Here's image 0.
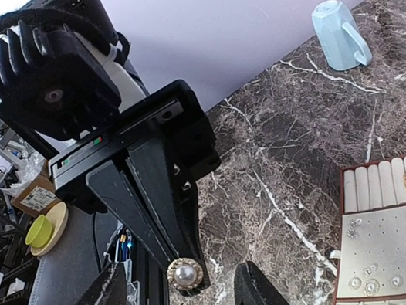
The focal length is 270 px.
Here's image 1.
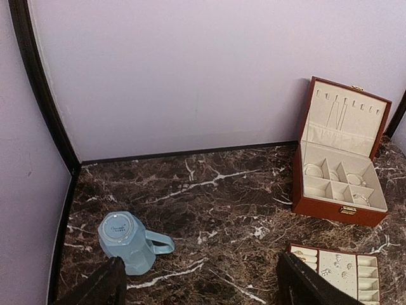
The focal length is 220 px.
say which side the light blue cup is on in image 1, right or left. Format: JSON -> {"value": "left"}
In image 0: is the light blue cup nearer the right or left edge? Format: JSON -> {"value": "right"}
